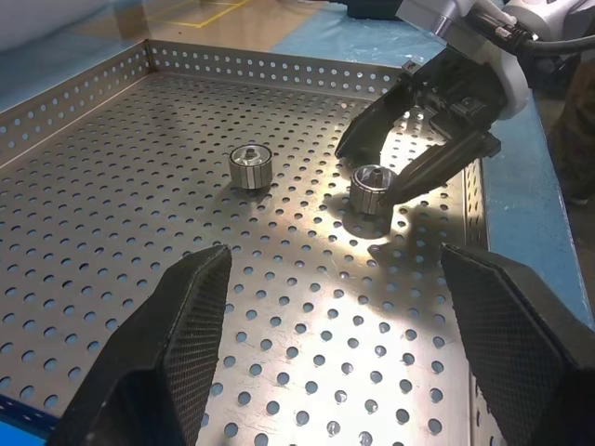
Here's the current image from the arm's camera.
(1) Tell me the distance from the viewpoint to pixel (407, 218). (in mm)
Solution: 267 mm
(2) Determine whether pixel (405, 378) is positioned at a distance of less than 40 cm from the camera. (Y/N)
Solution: Y
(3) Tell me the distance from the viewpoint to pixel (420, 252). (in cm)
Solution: 24.3 cm
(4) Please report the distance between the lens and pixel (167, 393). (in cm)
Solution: 6.1 cm
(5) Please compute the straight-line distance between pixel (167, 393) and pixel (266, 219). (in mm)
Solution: 209 mm
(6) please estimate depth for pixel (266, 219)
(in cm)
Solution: 26.7 cm
